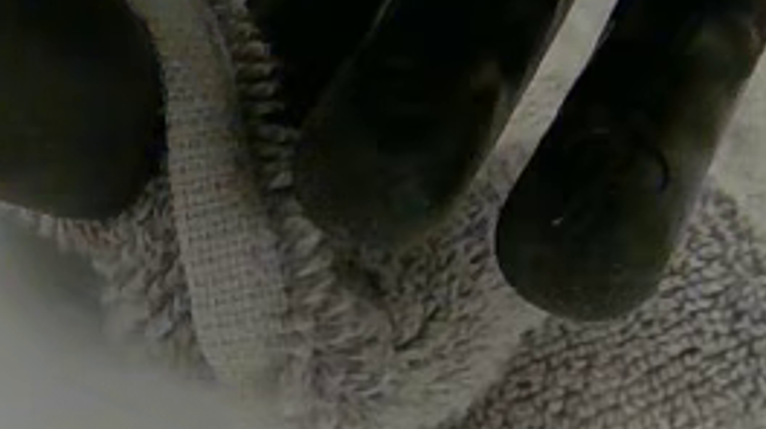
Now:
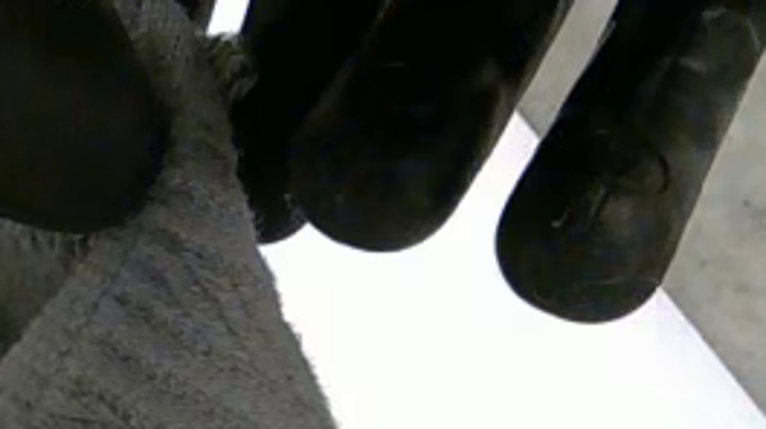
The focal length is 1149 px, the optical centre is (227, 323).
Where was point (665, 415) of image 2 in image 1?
out of view
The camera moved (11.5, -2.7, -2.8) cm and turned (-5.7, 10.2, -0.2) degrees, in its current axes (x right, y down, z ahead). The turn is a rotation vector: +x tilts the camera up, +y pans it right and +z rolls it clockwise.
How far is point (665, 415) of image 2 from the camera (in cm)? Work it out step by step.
Match in image 1: out of view, so can't triangulate
Depth ≈ 52.2 cm
